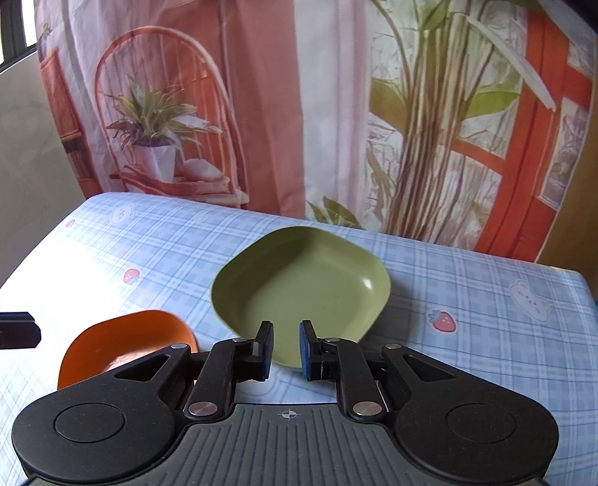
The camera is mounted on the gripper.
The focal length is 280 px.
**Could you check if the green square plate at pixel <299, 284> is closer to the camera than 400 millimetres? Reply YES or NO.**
YES

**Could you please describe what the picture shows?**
The picture shows a black gripper in front of a green plate and an orange bowl on a blue checked cloth, with a printed curtain depicting plants and a chair in the background.

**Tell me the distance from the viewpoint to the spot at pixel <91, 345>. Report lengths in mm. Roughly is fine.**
approx. 218 millimetres

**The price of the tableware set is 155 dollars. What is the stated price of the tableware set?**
155 dollars.

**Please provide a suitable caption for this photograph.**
A robotic gripper is positioned before two dishes on a checked tablecloth.

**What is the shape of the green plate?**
A square with rounded corners.

